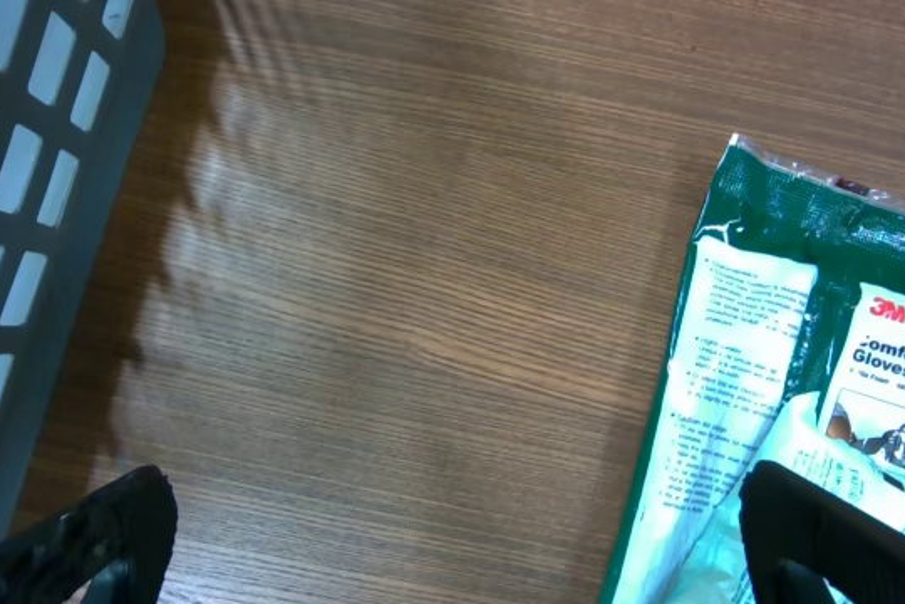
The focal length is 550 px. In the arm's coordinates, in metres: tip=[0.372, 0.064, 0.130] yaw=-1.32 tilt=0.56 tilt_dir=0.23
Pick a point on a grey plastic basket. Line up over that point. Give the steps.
Grey plastic basket: pixel (39, 66)
Where the gripper would land: (452, 414)
Offset right in the picture ≈ -0.127 m
Offset up in the picture ≈ 0.111 m
Picture right, in the arm's axes = (cos(yaw), sin(yaw)) = (cos(-1.32), sin(-1.32)) = (0.248, -0.969)
Picture up, in the arm's axes = (-sin(yaw), cos(yaw)) = (0.969, 0.248)
Move = offset right × picture right + offset up × picture up = -0.127 × (0.248, -0.969) + 0.111 × (0.969, 0.248) = (0.076, 0.151) m
New position = tip + move = (0.372, 0.064) + (0.076, 0.151) = (0.448, 0.215) m
Length of the move = √(0.076² + 0.151²) = 0.169 m
Lined up already (within 0.02 m)? 0.169 ≥ 0.02, so no
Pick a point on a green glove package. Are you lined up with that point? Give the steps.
Green glove package: pixel (832, 311)
Where the gripper would land: (452, 414)
Offset right in the picture ≈ 0.162 m
Offset up in the picture ≈ 0.045 m
Picture right, in the arm's axes = (cos(yaw), sin(yaw)) = (cos(-1.32), sin(-1.32)) = (0.248, -0.969)
Picture up, in the arm's axes = (-sin(yaw), cos(yaw)) = (0.969, 0.248)
Move = offset right × picture right + offset up × picture up = 0.162 × (0.248, -0.969) + 0.045 × (0.969, 0.248) = (0.084, -0.146) m
New position = tip + move = (0.372, 0.064) + (0.084, -0.146) = (0.456, -0.082) m
Length of the move = √(0.084² + (-0.146)²) = 0.168 m
Lined up (within 0.02 m)? 0.168 ≥ 0.02, so no
